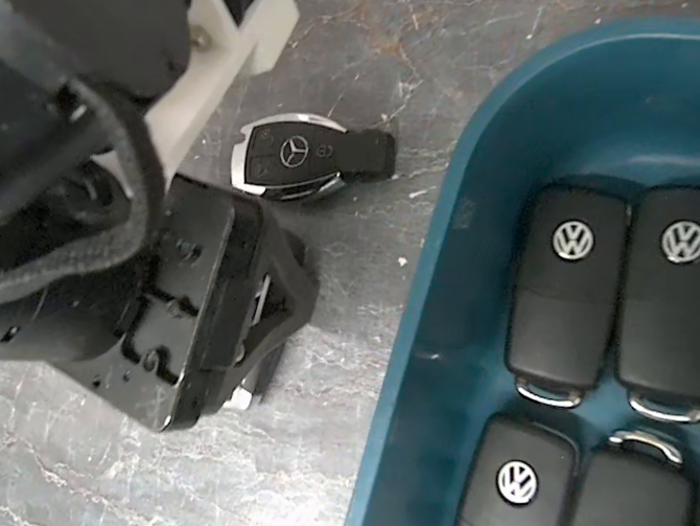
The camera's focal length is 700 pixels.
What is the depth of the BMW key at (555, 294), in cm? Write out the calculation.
Physical size ≈ 3.2 cm
Opposite edges: (515, 288), (615, 305)
Size in the image = √((615 − 515)² + (305 − 288)²) = 101 px
Depth = focal length × physical size ÷ size in the image = 700 × 3.2 ÷ 101 = 22.2 cm
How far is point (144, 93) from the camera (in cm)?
11.1
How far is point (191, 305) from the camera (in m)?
0.20
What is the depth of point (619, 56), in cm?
19.6
